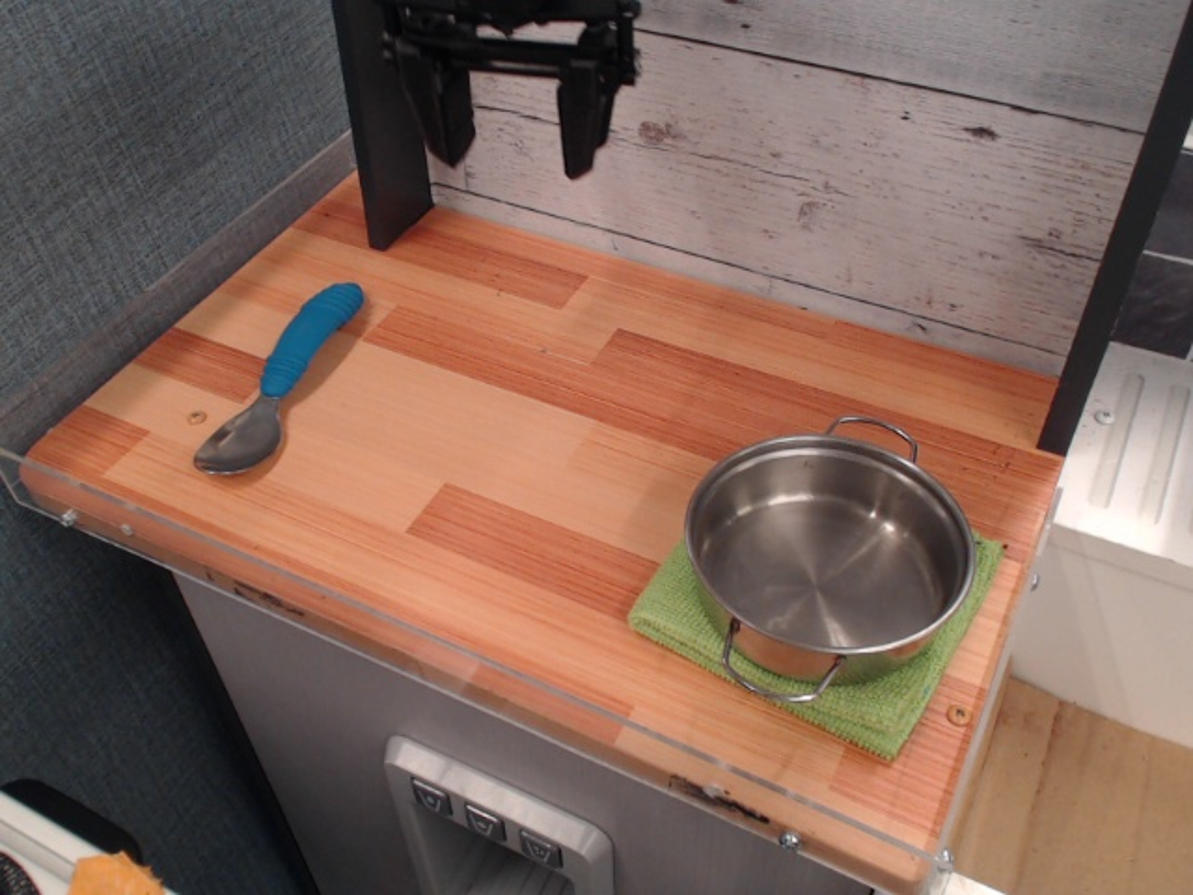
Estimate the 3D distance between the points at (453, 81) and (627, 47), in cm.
7.8
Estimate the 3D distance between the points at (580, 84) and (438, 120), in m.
0.06
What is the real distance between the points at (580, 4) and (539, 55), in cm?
2.5
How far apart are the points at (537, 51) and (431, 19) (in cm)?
4.4
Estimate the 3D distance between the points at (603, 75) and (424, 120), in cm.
7.6
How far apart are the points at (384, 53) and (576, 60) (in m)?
0.08
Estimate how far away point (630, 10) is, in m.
0.40
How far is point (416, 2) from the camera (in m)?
0.42
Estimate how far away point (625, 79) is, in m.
0.42
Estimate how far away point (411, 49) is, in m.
0.42
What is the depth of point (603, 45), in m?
0.41
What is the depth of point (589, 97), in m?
0.42
